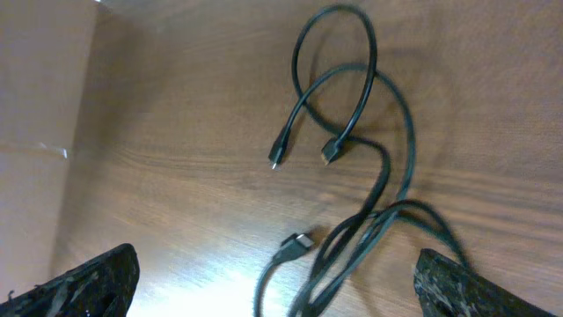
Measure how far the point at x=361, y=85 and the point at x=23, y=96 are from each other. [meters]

about 0.793 metres

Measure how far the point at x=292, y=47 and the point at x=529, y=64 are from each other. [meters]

about 0.209 metres

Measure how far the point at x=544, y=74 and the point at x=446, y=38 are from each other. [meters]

about 0.069 metres

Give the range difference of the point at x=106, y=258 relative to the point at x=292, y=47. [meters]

about -0.239 metres

